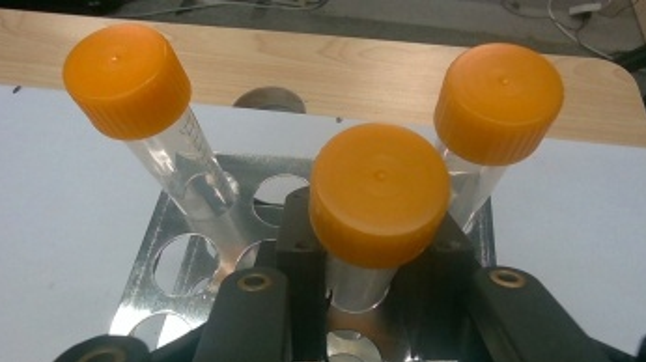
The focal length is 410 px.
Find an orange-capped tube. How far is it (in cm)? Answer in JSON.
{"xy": [501, 97], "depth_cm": 7.1}
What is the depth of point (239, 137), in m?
0.232
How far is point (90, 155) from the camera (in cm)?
22.5
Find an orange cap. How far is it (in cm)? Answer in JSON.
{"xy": [126, 79], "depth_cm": 7.2}
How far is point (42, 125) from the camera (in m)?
0.236
